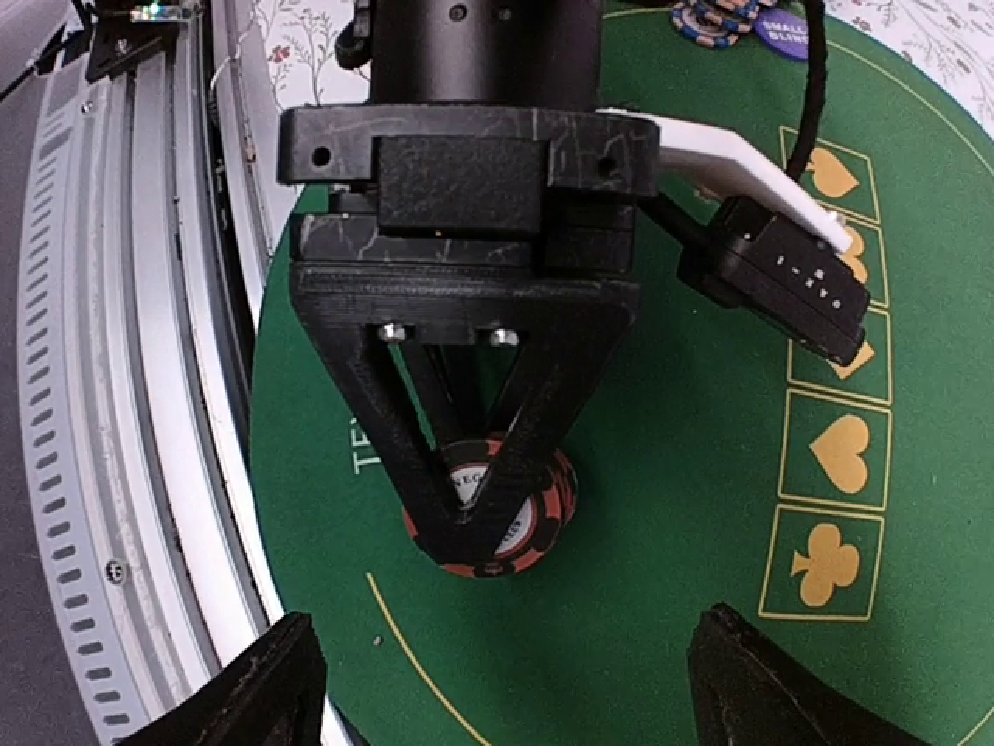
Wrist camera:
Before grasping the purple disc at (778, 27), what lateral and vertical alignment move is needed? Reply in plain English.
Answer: 6.4 inches to the right and 6.7 inches up in the gripper's frame.
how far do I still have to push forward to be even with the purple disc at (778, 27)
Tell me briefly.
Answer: 9.2 inches or so.
